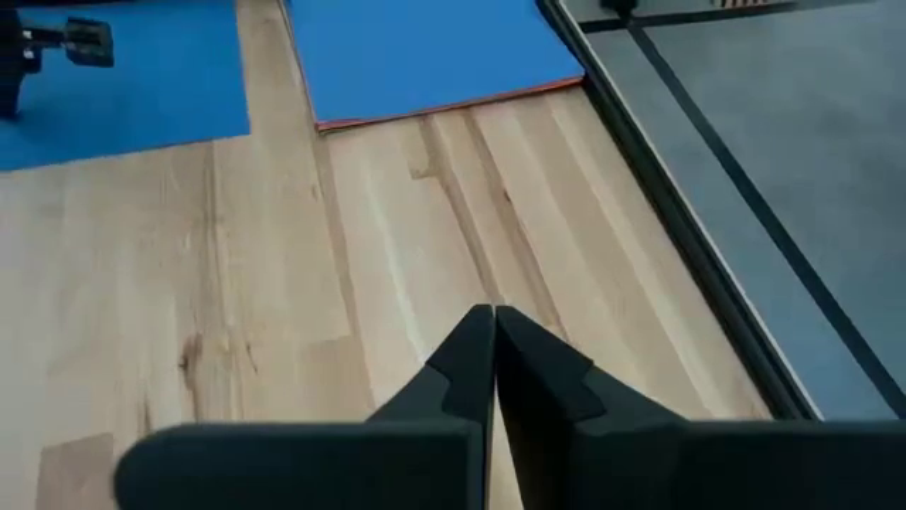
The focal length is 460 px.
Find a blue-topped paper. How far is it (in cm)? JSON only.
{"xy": [404, 57], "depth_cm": 52.8}
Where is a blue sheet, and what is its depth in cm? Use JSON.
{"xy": [162, 101], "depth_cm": 47.1}
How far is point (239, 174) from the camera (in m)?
0.439
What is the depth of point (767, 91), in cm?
213.0
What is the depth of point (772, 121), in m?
2.033
